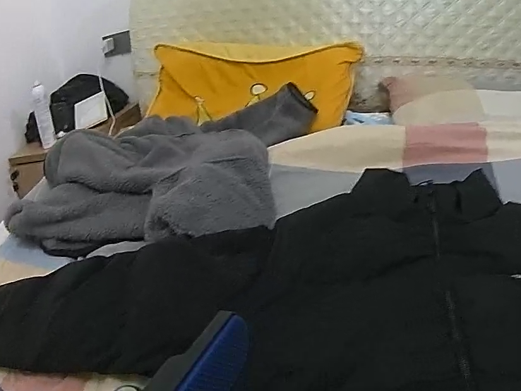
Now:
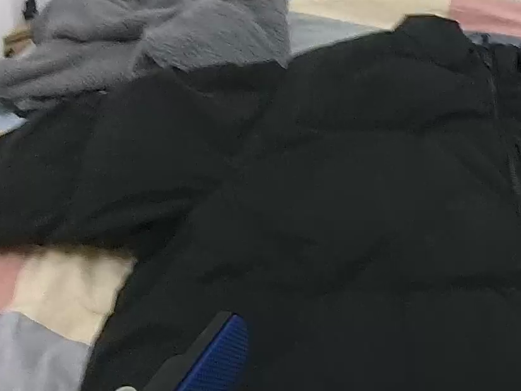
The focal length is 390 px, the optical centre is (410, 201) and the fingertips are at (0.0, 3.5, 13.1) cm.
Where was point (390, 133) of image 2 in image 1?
[353, 283]
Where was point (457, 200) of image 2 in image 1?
[403, 331]
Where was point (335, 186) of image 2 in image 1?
[315, 328]
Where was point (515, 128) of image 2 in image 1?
[452, 264]
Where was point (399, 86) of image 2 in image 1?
[358, 243]
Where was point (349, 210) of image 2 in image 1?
[326, 345]
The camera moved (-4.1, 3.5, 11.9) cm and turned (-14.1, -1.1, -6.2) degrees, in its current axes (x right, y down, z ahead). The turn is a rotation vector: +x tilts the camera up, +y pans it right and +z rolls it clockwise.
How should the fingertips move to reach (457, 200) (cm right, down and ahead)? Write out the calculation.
Match in image 1: (403, 331)
Lens distortion: small
With the camera's turn undone = (403, 331) rotated by (14.1, 1.1, 6.2) degrees = (402, 230)
Parallax in x = 402 - 457 = -55 px
Pixels from centre = 402 - 410 = -8 px
Depth = (focal length * move right - pixels from centre * move ahead) / parallax = (390 * (-4.1) - (-8) * 11.9) / (-55) = (-1599 - (-95.2)) / (-55) = -1503.8 / (-55) = 27.3 cm
Right of the camera = (x - centre x) * depth / focal length = (457 - 410) * 27.3 / 390 = 3.3 cm
Down from the camera = (y - centre y) * depth / focal length = (200 - 201) * 27.3 / 390 = -0.1 cm
From the fingertips = (right, down, depth) - fingertips = (3.3, -0.1, 27.3) - (0.0, 3.5, 13.1) = (3.3, -3.6, 14.2) cm
If I closed now, would that point be between the fingertips? no
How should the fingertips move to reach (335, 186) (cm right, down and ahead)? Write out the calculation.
Match in image 1: (315, 328)
Lens distortion: too large to triangulate
Depth ≈ 27.5 cm
Right of the camera = (x - centre x) * depth / focal length = (335 - 410) * 27.5 / 390 = -5.3 cm
Down from the camera = (y - centre y) * depth / focal length = (186 - 201) * 27.5 / 390 = -1.1 cm
From the fingertips = (right, down, depth) - fingertips = (-5.3, -1.1, 27.5) - (0.0, 3.5, 13.1) = (-5.3, -4.6, 14.4) cm
If I closed now, would that point be between the fingertips? no
